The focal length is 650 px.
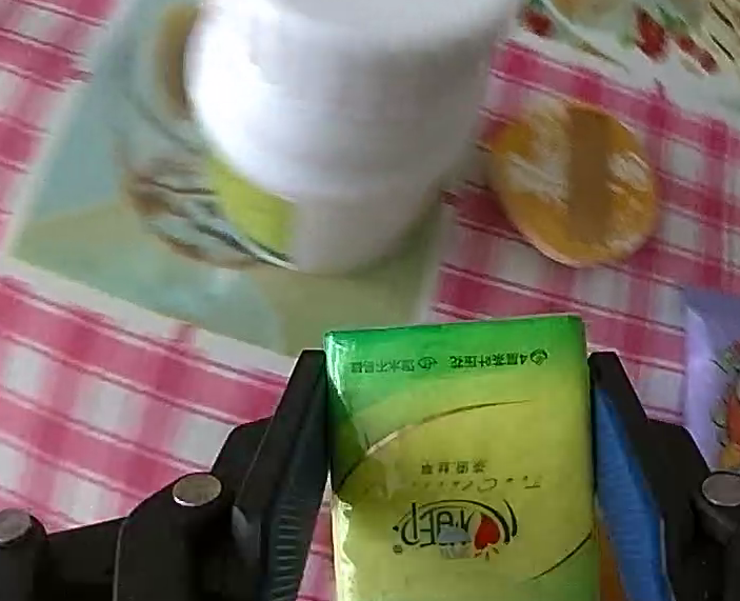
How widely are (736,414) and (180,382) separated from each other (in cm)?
15.1

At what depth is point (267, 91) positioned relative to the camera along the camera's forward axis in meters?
0.093

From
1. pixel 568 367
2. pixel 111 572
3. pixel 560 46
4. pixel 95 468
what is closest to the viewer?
pixel 111 572

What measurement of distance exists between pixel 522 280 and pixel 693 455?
9.7 centimetres

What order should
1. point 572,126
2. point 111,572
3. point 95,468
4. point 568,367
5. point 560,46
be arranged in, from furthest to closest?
1. point 560,46
2. point 572,126
3. point 95,468
4. point 568,367
5. point 111,572

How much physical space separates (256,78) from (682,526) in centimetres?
8.7

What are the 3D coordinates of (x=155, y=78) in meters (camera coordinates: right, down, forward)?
(-0.065, -0.063, 0.175)

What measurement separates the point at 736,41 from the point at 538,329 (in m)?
0.187

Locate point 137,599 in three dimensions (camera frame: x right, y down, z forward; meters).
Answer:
(-0.028, 0.035, 0.066)

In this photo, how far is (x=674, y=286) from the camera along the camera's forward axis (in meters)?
0.185

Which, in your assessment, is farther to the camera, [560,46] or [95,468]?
[560,46]

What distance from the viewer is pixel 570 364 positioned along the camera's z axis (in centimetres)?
10.5

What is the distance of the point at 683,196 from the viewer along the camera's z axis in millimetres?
192

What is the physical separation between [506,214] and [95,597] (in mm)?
138

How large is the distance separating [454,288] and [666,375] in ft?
0.229

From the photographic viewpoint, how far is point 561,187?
0.168 m

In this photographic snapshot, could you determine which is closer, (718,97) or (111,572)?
(111,572)

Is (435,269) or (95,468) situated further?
(435,269)

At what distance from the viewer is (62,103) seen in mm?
169

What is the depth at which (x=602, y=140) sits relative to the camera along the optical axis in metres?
0.174

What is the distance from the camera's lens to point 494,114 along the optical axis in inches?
7.46

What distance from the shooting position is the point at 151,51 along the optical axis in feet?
0.579

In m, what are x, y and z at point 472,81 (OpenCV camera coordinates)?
(0.016, -0.034, 0.096)
